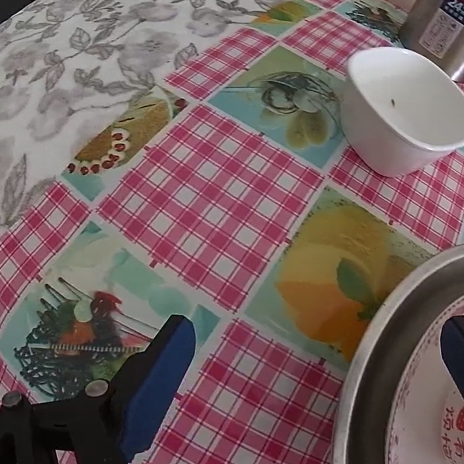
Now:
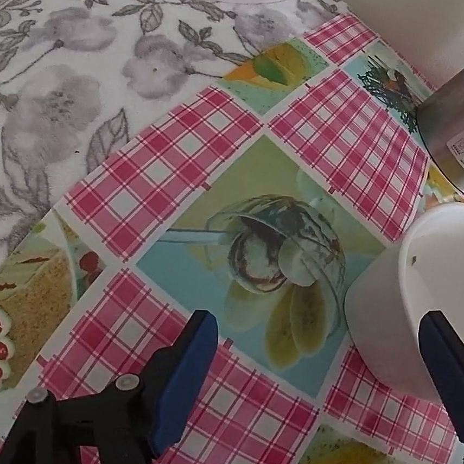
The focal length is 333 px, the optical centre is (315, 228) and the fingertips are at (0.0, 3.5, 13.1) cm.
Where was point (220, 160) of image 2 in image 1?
[253, 58]
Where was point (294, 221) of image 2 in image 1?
[302, 82]
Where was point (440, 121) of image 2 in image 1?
[414, 30]
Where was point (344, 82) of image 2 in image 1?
[335, 17]
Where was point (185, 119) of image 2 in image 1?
[230, 43]
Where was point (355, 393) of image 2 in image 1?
[353, 173]
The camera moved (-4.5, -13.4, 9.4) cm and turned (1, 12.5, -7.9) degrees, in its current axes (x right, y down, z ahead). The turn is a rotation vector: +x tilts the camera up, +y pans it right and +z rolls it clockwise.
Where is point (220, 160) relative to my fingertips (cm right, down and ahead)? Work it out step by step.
In image 1: (253, 58)
Lens distortion: too large to triangulate
Depth by eye ≈ 18.4 cm
Right of the camera ≈ -5.5 cm
Down from the camera ≈ -3.9 cm
From the fingertips = (right, down, depth) - fingertips = (-5.5, -3.9, 18.4) - (0.0, 3.5, 13.1) = (-5.5, -7.4, 5.3) cm
Is that point where the fingertips would close? no
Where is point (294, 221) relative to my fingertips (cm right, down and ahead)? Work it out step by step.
In image 1: (302, 82)
Lens distortion: too large to triangulate
Depth by eye ≈ 19.6 cm
Right of the camera = (x - centre x) * depth / focal length = (294 - 315) * 19.6 / 333 = -1.2 cm
Down from the camera = (y - centre y) * depth / focal length = (221 - 228) * 19.6 / 333 = -0.4 cm
From the fingertips = (right, down, depth) - fingertips = (-1.2, -0.4, 19.6) - (0.0, 3.5, 13.1) = (-1.2, -3.9, 6.5) cm
Is that point where the fingertips would close? no
